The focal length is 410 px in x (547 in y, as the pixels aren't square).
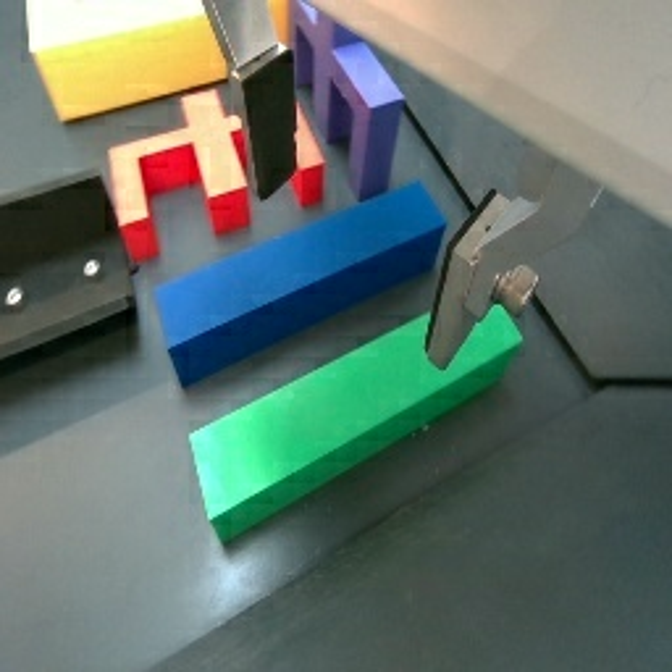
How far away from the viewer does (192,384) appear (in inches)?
10.56

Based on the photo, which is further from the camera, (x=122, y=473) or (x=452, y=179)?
(x=452, y=179)

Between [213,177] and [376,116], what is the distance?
12.6cm

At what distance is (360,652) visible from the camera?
167mm

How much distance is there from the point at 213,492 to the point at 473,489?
140mm

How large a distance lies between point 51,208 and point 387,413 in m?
0.247

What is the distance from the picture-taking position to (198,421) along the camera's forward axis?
10.15 inches

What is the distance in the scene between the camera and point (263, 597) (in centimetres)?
20.9

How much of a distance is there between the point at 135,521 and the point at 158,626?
0.045 meters

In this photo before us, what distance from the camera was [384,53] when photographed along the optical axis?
0.433 meters

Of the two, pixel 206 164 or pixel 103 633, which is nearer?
pixel 103 633

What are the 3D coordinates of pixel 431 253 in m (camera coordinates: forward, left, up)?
(0.306, -0.077, 0.046)

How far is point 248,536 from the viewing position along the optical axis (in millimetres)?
230

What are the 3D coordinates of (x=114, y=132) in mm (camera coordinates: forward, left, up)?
(370, 195, 139)

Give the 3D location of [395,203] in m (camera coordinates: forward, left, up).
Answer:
(0.297, -0.048, 0.072)

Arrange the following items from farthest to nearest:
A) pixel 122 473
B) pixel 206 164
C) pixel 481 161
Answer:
1. pixel 481 161
2. pixel 206 164
3. pixel 122 473

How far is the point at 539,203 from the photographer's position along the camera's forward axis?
0.094 m

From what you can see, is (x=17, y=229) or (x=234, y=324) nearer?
(x=234, y=324)

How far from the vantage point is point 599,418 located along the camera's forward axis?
0.810ft

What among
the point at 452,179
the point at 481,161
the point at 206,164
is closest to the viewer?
the point at 206,164

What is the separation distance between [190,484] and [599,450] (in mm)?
233

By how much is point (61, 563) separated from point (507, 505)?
0.239 meters

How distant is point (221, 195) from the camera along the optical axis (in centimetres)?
30.3
